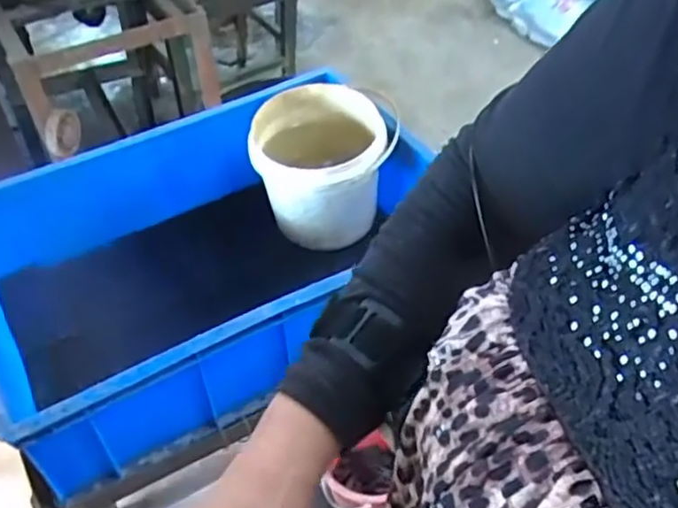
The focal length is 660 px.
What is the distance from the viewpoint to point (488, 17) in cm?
269.3

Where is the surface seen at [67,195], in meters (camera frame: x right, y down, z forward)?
(-0.320, -0.070, 0.783)

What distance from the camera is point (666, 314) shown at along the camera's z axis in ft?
0.662

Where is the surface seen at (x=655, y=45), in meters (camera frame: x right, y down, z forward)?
(0.118, -0.078, 0.248)

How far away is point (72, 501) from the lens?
2.022ft

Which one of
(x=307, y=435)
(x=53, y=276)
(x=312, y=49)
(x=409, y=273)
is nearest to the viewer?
(x=307, y=435)

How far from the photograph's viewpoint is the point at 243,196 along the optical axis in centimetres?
91.9

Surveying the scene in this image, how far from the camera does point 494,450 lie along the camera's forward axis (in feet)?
0.729

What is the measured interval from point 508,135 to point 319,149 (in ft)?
1.827

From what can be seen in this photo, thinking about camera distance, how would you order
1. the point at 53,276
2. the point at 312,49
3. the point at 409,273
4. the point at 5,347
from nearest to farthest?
the point at 409,273
the point at 5,347
the point at 53,276
the point at 312,49

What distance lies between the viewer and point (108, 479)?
64.2 cm

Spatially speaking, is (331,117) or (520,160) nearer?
(520,160)

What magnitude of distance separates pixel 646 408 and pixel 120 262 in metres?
0.753

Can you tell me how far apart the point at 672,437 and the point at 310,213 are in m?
0.620

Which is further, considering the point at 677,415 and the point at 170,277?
the point at 170,277

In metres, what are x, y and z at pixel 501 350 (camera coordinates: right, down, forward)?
(0.059, 0.035, 0.243)

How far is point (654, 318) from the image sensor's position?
205 millimetres

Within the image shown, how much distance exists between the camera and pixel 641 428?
0.646ft

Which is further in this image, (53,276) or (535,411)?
(53,276)

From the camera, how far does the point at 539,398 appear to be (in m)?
0.223

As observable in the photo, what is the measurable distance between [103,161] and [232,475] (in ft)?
1.818

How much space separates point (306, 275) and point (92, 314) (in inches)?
10.56

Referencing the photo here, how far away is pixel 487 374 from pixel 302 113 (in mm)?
653
